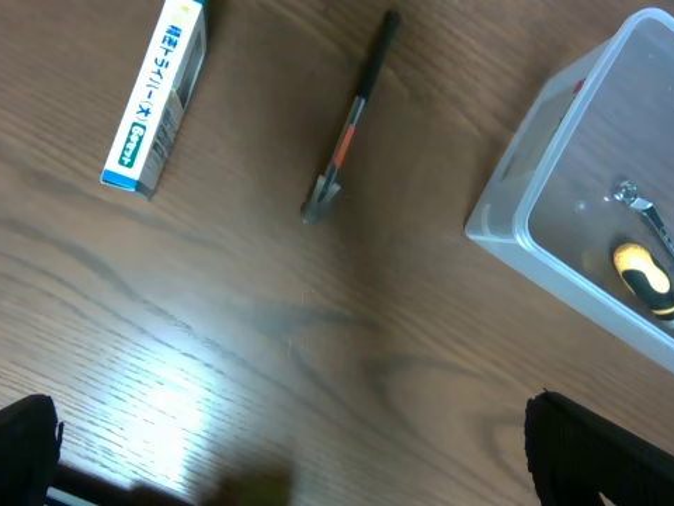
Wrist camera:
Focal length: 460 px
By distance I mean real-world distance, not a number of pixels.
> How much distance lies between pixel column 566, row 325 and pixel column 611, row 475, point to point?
37.8 centimeters.
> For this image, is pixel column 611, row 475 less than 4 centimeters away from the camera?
No.
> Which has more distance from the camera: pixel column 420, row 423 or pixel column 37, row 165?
Pixel column 420, row 423.
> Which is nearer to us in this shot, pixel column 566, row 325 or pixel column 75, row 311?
Pixel column 75, row 311.
